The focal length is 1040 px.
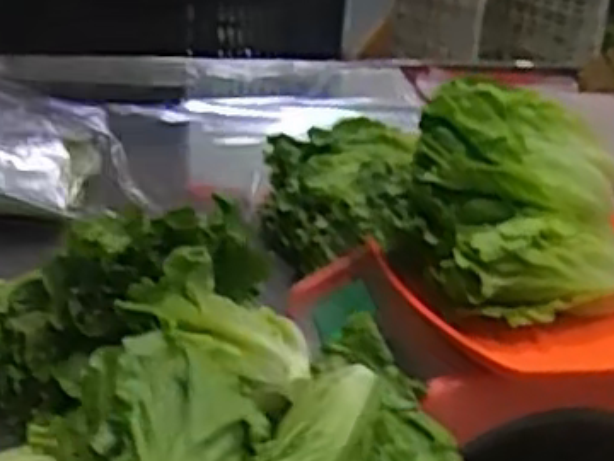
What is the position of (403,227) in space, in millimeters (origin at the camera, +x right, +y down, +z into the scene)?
(69, -2, 757)

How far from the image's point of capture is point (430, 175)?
0.75m

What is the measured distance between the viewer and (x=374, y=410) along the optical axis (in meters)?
0.64

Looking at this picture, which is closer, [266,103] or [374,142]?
[374,142]

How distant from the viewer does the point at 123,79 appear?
1625mm

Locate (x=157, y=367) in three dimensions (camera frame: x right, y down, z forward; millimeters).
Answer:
(-95, 87, 658)

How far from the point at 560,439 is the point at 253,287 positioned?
0.25m

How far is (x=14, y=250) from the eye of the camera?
1.11 metres

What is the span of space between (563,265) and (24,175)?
1.842 feet

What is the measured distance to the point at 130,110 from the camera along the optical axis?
1354 millimetres

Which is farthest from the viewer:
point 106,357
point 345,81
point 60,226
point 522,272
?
point 345,81

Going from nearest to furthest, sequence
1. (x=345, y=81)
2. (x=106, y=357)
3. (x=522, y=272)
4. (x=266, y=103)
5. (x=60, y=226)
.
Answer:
(x=106, y=357)
(x=522, y=272)
(x=60, y=226)
(x=266, y=103)
(x=345, y=81)

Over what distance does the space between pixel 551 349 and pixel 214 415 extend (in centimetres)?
25.1

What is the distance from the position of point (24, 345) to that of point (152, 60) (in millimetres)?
889

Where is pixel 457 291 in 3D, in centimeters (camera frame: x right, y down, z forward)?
(10.4, 4.2, 72.7)

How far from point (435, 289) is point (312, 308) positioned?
18.1 cm

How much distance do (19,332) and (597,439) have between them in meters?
0.43

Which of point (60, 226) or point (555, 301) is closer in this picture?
point (555, 301)

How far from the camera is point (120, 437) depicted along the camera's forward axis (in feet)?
2.10

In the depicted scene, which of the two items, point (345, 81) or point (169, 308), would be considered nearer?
point (169, 308)

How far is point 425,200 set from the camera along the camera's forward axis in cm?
75.9

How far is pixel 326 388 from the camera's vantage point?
0.63 metres

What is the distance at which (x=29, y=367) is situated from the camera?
76.3 cm
